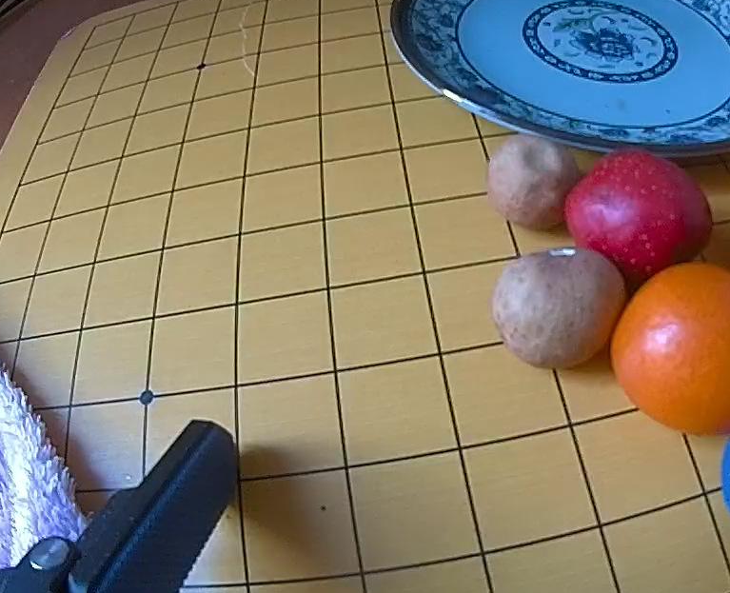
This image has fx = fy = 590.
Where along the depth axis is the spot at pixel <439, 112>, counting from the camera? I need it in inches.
6.9 in

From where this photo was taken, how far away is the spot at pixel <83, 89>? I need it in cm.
22.0 cm

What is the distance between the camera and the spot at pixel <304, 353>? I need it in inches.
5.3 in

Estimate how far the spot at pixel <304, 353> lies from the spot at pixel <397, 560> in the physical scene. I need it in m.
0.052 m

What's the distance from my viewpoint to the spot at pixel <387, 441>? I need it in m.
0.120 m

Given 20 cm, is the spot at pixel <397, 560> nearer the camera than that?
yes

